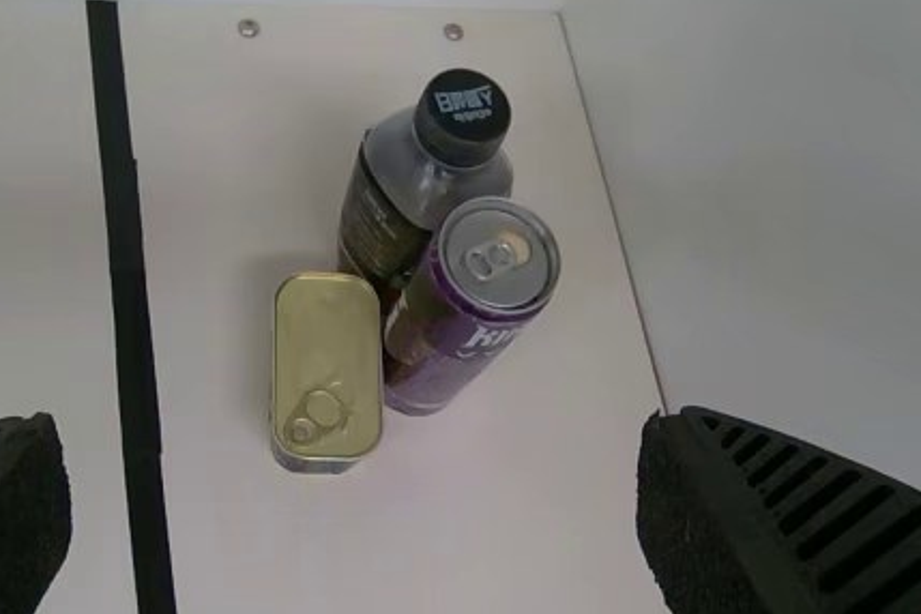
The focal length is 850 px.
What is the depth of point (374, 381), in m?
0.436
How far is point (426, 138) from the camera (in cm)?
36.4
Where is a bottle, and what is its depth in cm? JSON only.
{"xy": [428, 157], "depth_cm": 37.3}
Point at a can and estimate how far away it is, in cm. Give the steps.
Position in the image: (486, 280)
Endpoints: (412, 279), (511, 340)
Apparent span = sqrt((511 - 412)**2 + (340 - 279)**2) = 116 px
True span ~ 5.1 cm
Distance from the camera = focal length * true span / apparent span = 850 * 5.1 / 116 = 37.4 cm
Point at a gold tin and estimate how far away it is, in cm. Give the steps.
Position in the image: (329, 340)
Endpoints: (326, 273), (326, 473)
Apparent span = 473 - 273 = 200 px
True span ~ 10.4 cm
Distance from the camera = focal length * true span / apparent span = 850 * 10.4 / 200 = 44.2 cm
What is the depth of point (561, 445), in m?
0.503
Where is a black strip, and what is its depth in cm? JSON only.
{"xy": [138, 398], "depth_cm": 45.1}
